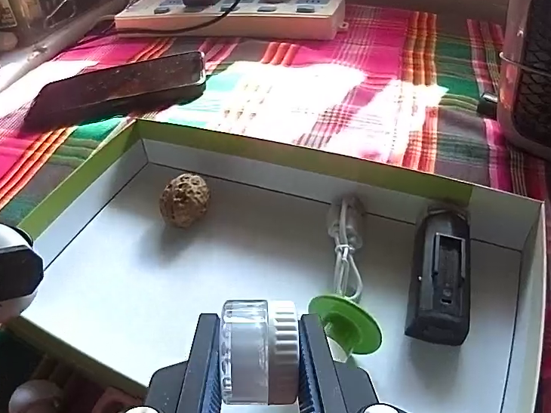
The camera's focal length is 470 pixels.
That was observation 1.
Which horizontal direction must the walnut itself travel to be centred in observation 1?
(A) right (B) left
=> A
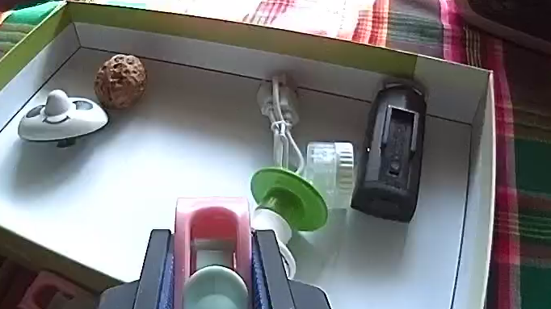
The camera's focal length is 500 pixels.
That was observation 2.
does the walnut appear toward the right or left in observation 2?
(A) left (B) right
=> A
